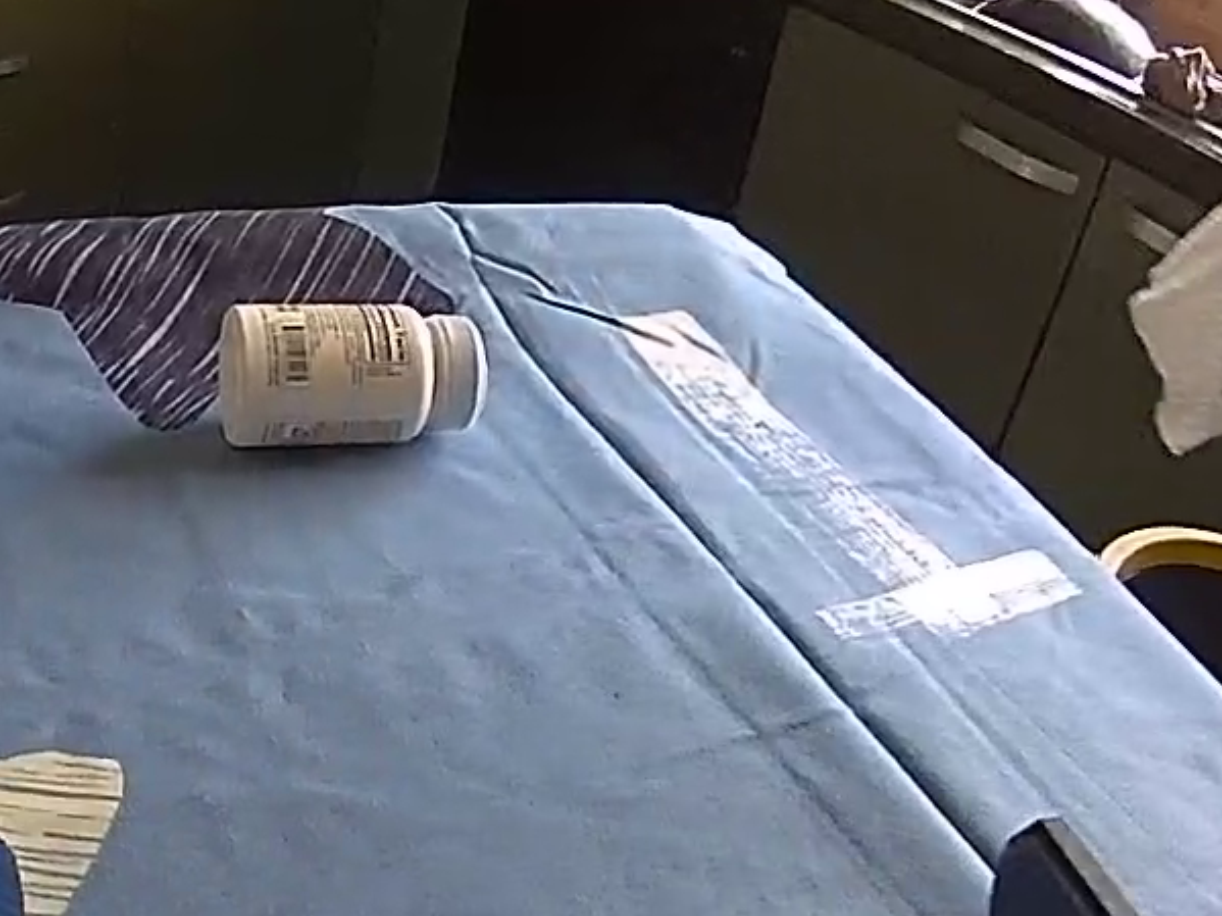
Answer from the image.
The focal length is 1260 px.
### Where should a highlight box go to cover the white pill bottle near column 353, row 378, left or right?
left

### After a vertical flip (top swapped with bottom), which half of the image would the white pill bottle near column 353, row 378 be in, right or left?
left

